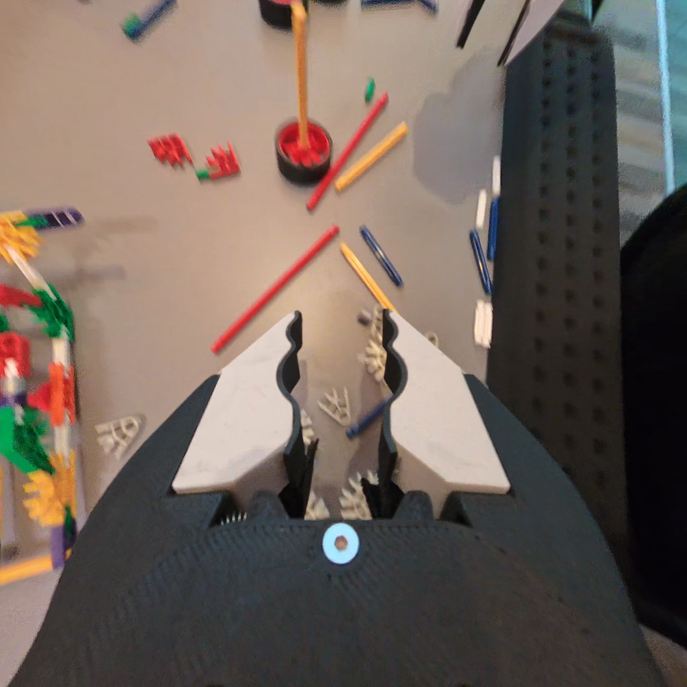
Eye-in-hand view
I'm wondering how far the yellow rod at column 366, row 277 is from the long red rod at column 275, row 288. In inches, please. Straight line: 2.7 inches.
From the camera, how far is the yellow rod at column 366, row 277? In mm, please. Roughly 217 millimetres.
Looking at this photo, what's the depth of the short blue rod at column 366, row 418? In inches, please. Looks like 7.9 inches.
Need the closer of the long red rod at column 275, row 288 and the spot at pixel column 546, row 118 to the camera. The long red rod at column 275, row 288.
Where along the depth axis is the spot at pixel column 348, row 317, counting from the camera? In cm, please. Its depth is about 21.6 centimetres.
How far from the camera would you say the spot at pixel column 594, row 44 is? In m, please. I'd say 0.268 metres.
